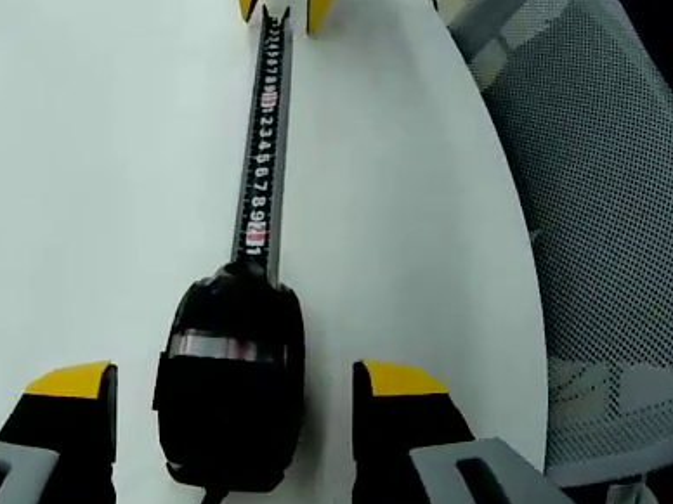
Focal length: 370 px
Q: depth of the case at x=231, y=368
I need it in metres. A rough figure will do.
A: 0.09
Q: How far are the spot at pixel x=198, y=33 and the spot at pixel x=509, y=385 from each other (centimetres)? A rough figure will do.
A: 37
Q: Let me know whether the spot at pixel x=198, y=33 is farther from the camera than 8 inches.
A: Yes.
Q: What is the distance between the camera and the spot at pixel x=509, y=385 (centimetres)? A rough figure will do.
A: 22
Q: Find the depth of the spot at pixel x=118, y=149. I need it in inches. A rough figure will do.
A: 8
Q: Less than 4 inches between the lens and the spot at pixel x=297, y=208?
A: No.
